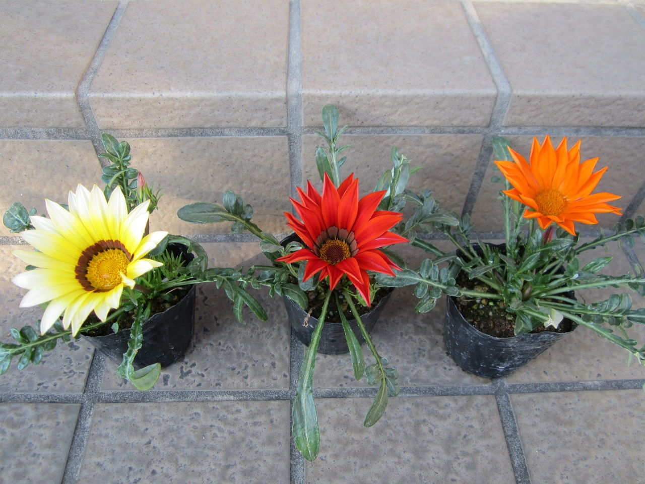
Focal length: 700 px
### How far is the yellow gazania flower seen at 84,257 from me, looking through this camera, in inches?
15.7 in

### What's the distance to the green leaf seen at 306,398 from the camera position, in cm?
43.4 cm

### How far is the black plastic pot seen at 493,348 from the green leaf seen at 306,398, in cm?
13.8 cm

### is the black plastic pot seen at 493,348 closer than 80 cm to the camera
Yes

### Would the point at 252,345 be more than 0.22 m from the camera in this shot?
Yes

